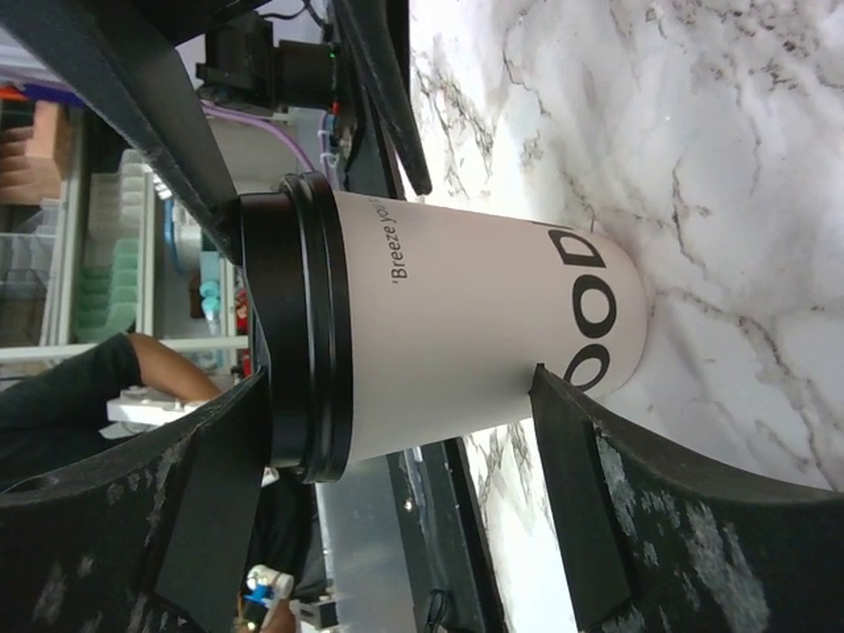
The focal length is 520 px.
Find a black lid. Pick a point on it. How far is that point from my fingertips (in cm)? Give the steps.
Where the fingertips would meet: at (404, 387), depth ~ 14.9 cm
Black lid: at (294, 253), depth ~ 12.5 cm
Forward = object depth - fingertip depth = 12.5 - 14.9 = -2.4 cm
Right of the fingertips ~ -2.5 cm
Down from the fingertips ~ -3.5 cm
Total distance = sqrt(forward**2 + right**2 + down**2) = sqrt((-2.4)**2 + (-2.5)**2 + (-3.5)**2) = 4.9 cm
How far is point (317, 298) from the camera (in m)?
0.12
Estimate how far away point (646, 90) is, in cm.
16.4
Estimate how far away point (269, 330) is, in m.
0.12
